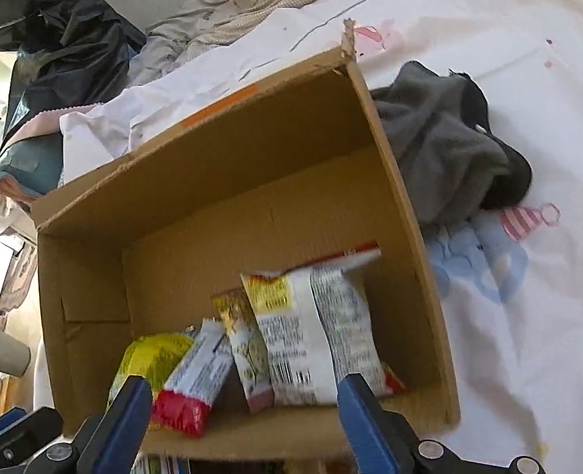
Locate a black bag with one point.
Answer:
[28,17]

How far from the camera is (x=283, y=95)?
0.18 meters

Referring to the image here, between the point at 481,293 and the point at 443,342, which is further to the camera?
the point at 481,293

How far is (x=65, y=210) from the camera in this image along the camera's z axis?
0.24 m

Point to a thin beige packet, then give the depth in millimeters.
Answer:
(244,351), 235 millimeters

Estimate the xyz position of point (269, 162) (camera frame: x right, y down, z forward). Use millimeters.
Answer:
(-15, -54, 255)

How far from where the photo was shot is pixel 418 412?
15.3cm

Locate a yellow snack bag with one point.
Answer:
(149, 357)

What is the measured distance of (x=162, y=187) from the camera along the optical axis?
0.25 metres

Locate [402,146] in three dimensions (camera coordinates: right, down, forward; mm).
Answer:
(85, -70, 254)

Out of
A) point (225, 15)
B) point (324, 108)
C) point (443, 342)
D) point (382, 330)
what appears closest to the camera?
point (443, 342)

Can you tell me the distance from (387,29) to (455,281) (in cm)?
35.8

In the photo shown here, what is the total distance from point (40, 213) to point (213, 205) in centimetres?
16.2

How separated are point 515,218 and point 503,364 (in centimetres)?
11.3

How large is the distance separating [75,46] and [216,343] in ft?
2.73

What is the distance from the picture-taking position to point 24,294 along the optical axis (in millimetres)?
1745

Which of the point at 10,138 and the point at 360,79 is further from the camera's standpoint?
the point at 10,138

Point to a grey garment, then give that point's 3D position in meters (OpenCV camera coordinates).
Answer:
(448, 149), at (0.115, -0.066, 0.236)

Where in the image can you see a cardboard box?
[425, 311]

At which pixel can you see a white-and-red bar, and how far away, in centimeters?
[195, 386], 21.0 centimeters

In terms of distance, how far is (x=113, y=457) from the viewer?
0.07 m

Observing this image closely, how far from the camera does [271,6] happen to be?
71.3 cm

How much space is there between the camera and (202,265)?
29.5cm
